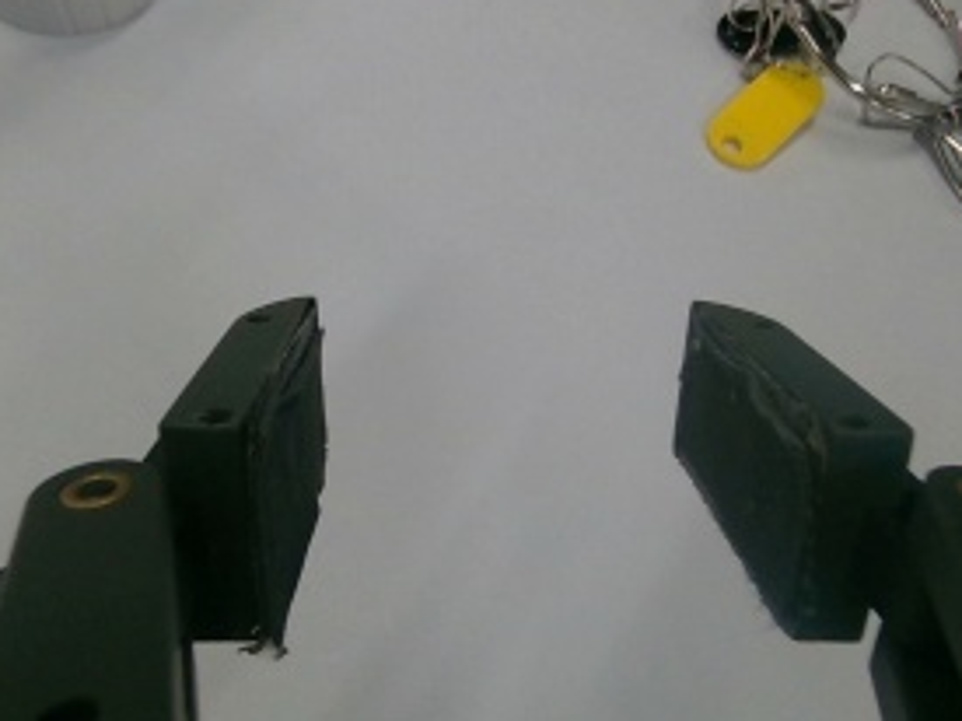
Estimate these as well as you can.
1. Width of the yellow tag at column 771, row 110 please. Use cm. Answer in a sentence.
The span of the yellow tag at column 771, row 110 from edge to edge is 2.2 centimeters.
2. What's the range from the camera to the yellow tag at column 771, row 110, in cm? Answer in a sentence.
Along the camera's viewing axis, the yellow tag at column 771, row 110 is 24.7 centimeters out.
